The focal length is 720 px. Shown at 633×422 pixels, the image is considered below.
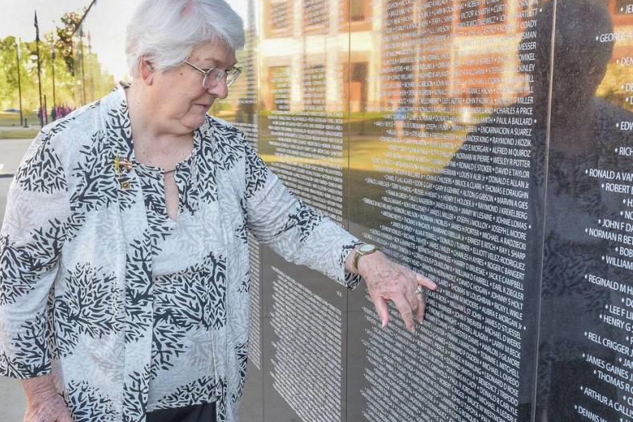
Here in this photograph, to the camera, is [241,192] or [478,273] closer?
[478,273]

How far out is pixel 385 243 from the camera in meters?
2.56

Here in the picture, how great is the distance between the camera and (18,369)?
2128 mm

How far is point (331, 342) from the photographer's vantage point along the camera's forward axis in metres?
3.04

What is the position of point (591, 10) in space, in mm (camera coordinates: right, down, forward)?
(584, -427, 1530)

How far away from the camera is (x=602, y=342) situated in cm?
151

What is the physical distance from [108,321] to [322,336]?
124 cm

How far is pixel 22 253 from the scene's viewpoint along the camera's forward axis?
2045mm

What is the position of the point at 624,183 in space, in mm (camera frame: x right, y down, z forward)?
(624, -56, 1448)

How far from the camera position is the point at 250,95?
13.3 ft

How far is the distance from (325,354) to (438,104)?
1387 millimetres

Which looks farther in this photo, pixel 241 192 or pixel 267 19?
pixel 267 19

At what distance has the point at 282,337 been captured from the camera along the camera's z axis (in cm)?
371

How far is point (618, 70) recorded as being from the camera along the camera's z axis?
1455 mm

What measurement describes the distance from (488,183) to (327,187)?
4.08 feet

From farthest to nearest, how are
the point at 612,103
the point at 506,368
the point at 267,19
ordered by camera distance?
the point at 267,19 → the point at 506,368 → the point at 612,103

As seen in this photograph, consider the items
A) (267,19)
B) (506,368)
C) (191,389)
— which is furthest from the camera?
(267,19)

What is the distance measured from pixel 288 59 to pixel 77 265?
1.74m

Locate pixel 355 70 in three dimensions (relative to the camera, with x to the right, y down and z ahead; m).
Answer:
(0.15, -0.53, 2.74)

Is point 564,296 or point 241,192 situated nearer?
point 564,296

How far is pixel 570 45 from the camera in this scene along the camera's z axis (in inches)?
62.4

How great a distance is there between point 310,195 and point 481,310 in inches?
57.1

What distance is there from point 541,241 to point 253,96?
2.56 metres
